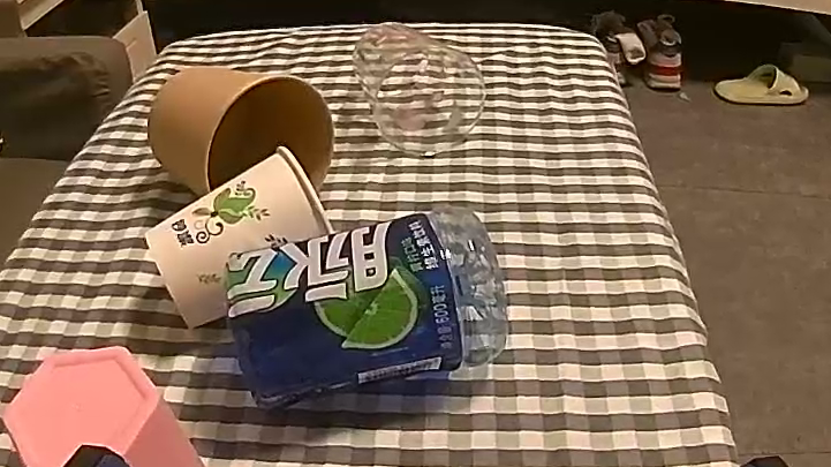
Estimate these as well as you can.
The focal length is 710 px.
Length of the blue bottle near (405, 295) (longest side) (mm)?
110 millimeters
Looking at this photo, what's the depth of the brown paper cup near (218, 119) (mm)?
346 millimeters
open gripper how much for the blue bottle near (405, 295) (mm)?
62 millimeters
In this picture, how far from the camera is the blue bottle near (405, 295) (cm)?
27.5 centimeters
